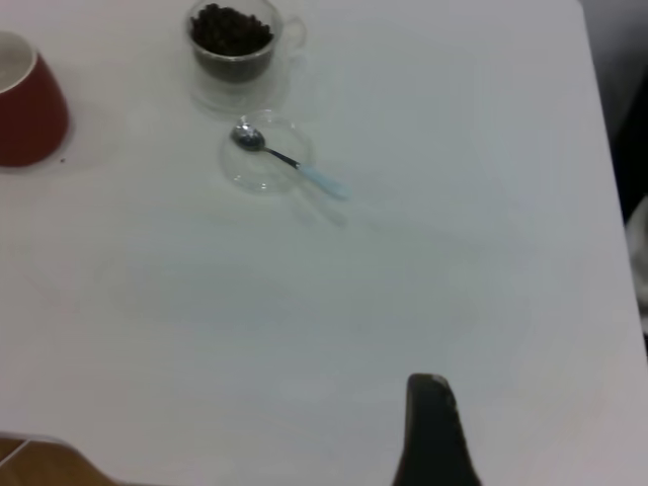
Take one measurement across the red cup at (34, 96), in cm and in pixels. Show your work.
Real span ≈ 10.0 cm
Edge pixels: (34, 49), (34, 162)
Span in pixels = 162 - 49 = 113 px
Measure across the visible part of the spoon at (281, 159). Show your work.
Real span ≈ 12.1 cm
Edge pixels: (234, 129), (341, 198)
Span in pixels = √((341 - 234)² + (198 - 129)²) = 127 px
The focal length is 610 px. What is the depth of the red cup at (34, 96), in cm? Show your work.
Depth = focal length · real span / span in pixels = 610 · 10.0 / 113 = 54.0 cm
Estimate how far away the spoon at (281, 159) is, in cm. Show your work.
Depth = focal length · real span / span in pixels = 610 · 12.1 / 127 = 58.1 cm
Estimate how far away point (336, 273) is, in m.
0.52
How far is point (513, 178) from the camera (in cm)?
57.6
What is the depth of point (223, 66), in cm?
54.6
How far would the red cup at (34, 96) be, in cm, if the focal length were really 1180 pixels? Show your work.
Depth = focal length · real span / span in pixels = 1180 · 10.0 / 113 = 104.4 cm
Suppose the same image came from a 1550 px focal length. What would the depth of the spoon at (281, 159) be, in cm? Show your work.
Depth = focal length · real span / span in pixels = 1550 · 12.1 / 127 = 147.7 cm
